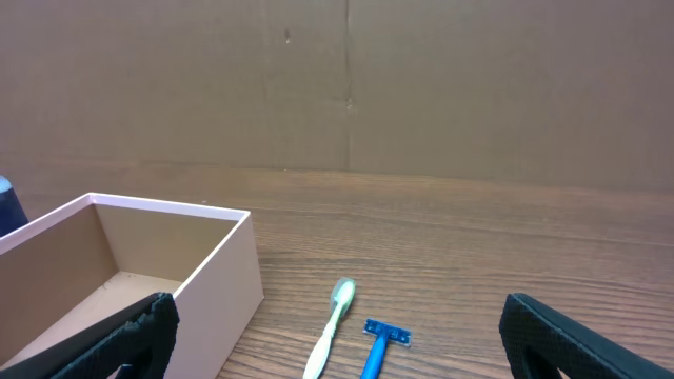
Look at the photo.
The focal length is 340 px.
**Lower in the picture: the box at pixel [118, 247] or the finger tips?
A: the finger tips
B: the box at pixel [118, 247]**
A: the finger tips

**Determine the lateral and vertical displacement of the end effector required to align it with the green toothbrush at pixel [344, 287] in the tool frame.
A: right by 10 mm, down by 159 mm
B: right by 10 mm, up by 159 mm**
A: right by 10 mm, down by 159 mm

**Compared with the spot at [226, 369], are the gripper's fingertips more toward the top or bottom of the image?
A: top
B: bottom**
A: top

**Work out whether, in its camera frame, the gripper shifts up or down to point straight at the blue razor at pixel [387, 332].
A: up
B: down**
B: down

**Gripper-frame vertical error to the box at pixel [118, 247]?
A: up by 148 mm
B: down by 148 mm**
B: down by 148 mm

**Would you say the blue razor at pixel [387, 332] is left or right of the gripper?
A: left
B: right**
B: right

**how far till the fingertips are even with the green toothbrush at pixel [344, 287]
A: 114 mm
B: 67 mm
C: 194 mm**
C: 194 mm

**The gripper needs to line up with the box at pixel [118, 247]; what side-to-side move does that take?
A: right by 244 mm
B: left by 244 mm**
B: left by 244 mm

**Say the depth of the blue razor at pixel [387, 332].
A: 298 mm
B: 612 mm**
A: 298 mm

